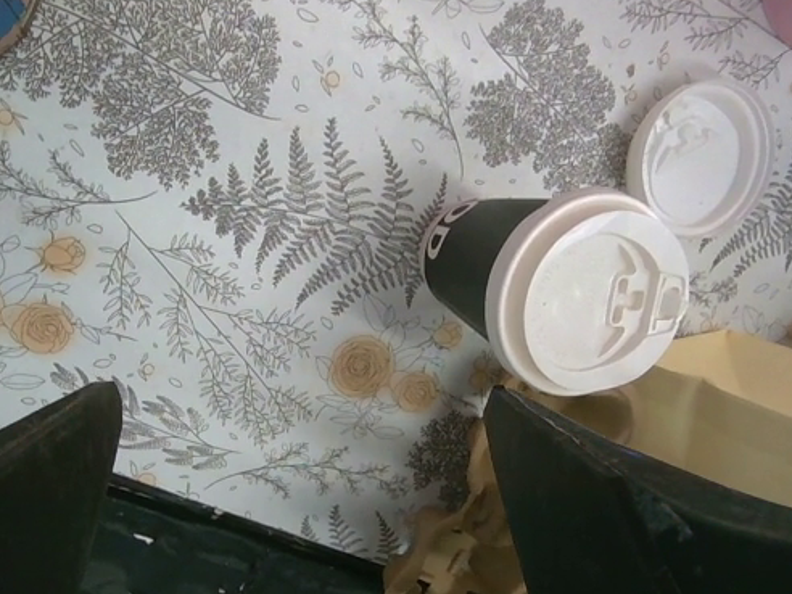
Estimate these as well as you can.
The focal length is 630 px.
[request] With the takeout coffee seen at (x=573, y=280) as the fixed target, is the white lid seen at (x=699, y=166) moved down or up in the image?
[reply] down
[request] Seen in the photo, is the takeout coffee positioned left or right of the white lid?
[reply] left
[request] To be at the takeout coffee, must the white lid go farther from the camera or closer to it?
[reply] closer
